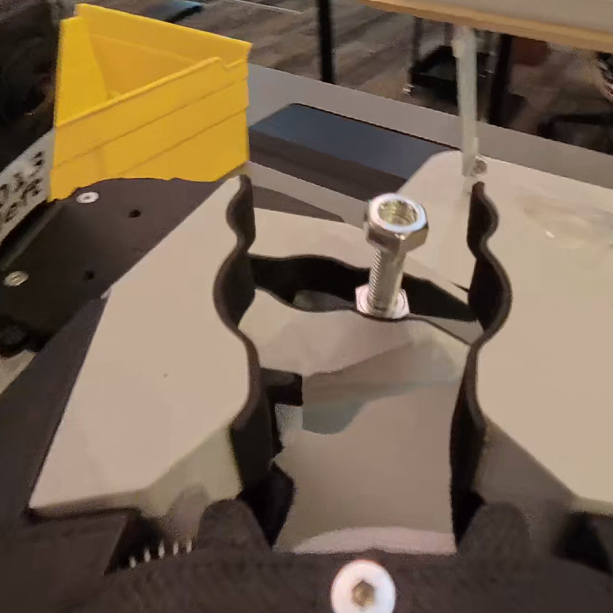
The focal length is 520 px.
How far does the camera sit from the spot at pixel <127, 508>? Report lengths in inches. Round it. Leave out the unit.

3

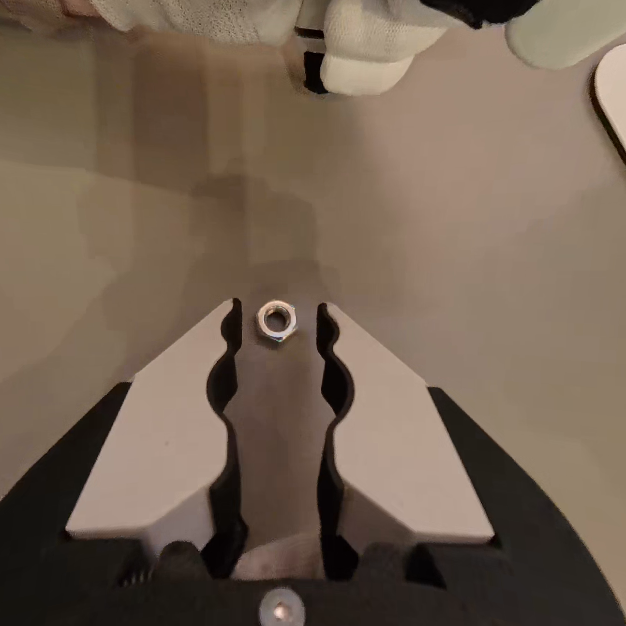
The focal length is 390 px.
How far does the camera sit from the spot at pixel <614, 388>? Report lengths in inches. Round it. Leave out the unit.

7

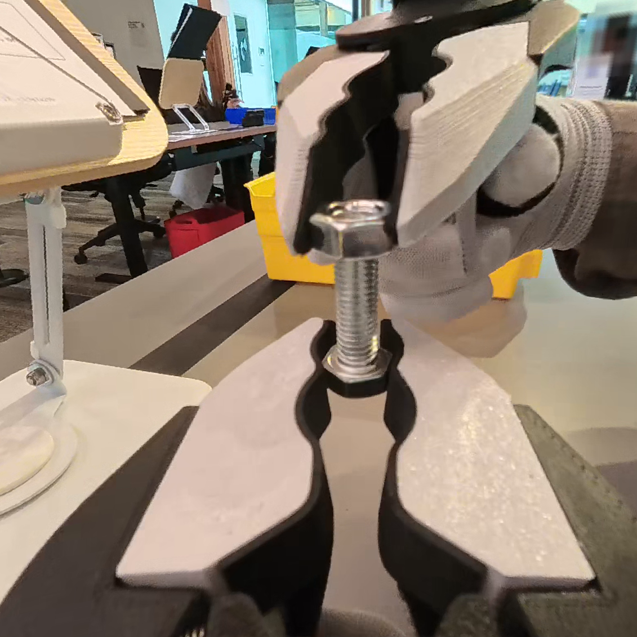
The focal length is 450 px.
How far does the camera sit from the spot at pixel <165, 316>? Report lengths in inches. Round it. Leave out the unit.

18

